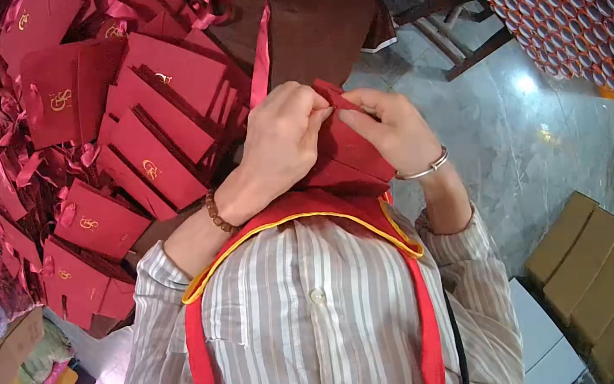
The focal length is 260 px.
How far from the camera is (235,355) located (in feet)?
0.461

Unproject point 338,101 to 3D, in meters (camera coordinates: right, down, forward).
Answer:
(0.032, -0.087, 0.243)

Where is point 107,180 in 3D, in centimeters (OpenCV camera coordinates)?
(-29.6, -1.9, 31.0)

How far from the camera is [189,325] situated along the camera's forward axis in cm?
17.3

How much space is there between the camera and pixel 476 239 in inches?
9.95

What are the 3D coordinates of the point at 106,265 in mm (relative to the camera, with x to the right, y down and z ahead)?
(-343, 127, 346)

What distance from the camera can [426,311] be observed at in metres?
0.164

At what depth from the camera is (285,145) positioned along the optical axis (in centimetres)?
20.5

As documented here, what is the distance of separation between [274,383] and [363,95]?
0.783 feet

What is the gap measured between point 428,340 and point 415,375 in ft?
0.088

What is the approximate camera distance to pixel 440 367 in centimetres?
13.4

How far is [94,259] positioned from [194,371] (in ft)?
1.148

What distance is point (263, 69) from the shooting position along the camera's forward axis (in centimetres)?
29.8

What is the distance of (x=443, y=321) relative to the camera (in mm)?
168

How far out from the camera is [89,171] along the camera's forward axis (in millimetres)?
297
